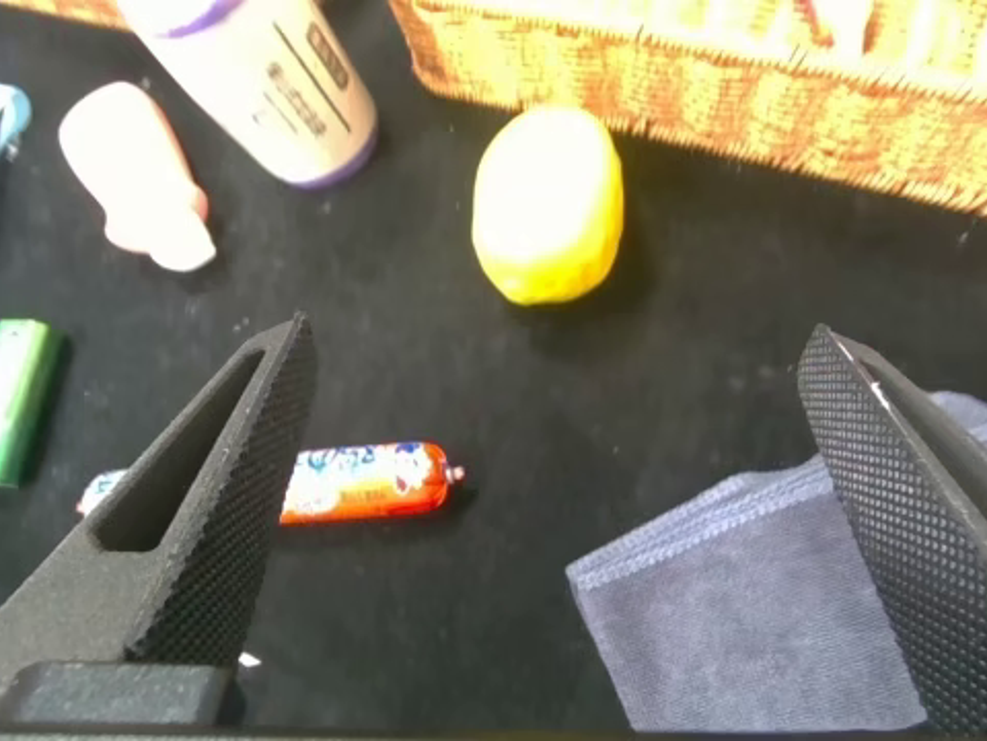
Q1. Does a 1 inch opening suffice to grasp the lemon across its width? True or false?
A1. False

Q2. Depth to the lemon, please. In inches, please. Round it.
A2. 10

